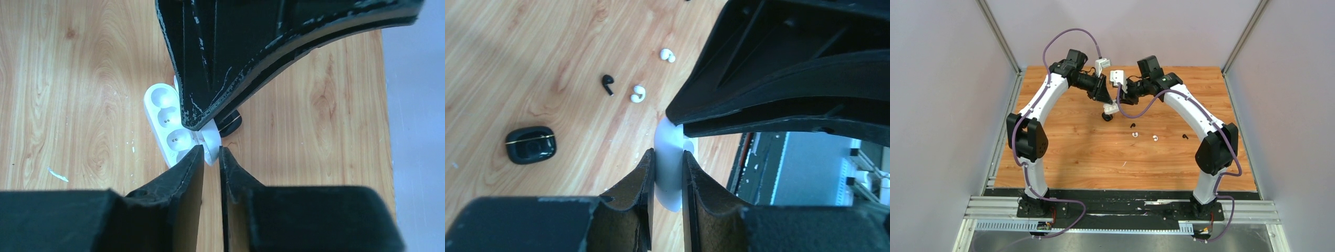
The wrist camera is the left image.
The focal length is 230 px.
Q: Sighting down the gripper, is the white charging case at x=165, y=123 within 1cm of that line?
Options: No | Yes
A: No
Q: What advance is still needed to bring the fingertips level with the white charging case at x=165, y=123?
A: 1.4cm
